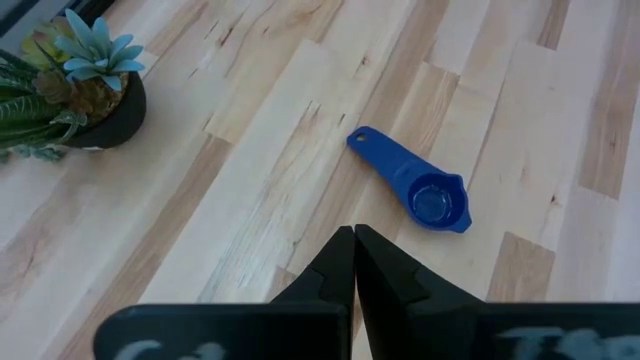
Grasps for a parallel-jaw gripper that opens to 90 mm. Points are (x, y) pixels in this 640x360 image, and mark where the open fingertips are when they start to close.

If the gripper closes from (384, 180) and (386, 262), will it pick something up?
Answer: No

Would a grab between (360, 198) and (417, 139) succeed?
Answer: Yes

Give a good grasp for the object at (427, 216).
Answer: [[380, 209], [420, 155]]

